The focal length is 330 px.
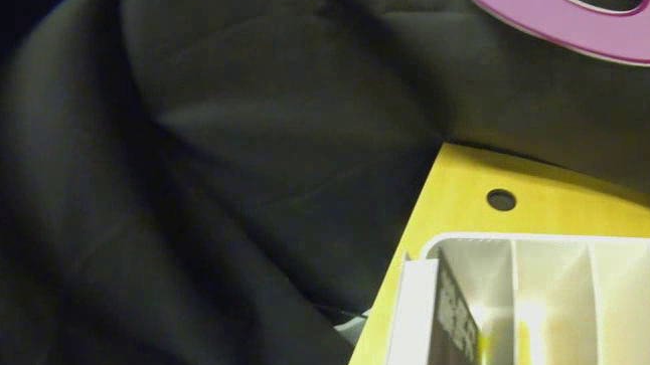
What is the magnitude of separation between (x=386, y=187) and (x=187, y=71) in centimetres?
46.1

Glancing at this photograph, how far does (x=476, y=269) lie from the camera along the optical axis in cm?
28.7

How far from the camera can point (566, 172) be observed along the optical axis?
52.1 centimetres

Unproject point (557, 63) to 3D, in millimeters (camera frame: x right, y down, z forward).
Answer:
(257, -187, 296)

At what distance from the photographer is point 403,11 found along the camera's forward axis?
34.5 cm

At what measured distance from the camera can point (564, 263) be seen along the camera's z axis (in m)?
0.250

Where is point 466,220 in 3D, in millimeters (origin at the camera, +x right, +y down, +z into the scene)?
(232, 67, 492)

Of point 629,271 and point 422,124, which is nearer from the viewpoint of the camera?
point 629,271

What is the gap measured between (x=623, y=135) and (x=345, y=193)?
1.647 ft

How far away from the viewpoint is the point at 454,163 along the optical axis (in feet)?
1.995

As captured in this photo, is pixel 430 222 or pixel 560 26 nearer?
pixel 560 26

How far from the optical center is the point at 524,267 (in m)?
0.269

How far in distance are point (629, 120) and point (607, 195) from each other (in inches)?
9.99

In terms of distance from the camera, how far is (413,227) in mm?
505

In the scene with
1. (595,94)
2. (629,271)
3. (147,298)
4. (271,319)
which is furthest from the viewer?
(271,319)

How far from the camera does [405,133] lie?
584 mm

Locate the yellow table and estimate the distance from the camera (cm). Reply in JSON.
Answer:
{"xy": [458, 189], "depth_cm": 55.2}

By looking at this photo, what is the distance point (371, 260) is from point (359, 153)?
353 mm
